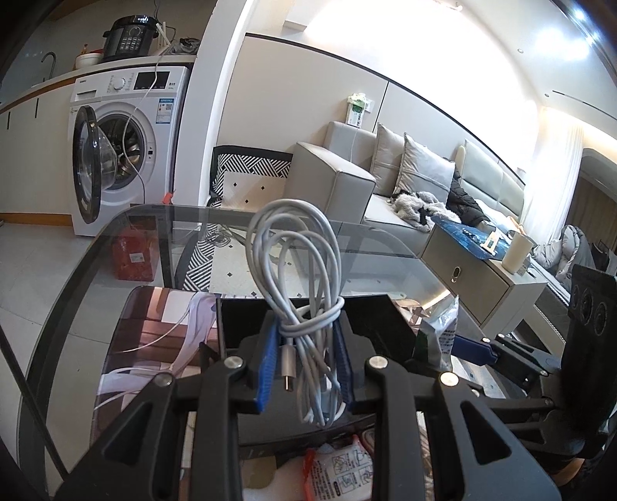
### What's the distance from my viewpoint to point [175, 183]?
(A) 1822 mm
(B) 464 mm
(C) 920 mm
C

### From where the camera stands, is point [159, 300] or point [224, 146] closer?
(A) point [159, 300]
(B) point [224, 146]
A

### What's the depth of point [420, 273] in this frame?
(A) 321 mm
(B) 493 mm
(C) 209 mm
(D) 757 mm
B

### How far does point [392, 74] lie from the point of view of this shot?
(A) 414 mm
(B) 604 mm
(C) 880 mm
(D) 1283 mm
D

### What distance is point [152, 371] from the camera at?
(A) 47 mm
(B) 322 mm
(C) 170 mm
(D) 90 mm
C

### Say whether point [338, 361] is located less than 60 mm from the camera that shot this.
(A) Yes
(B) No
B

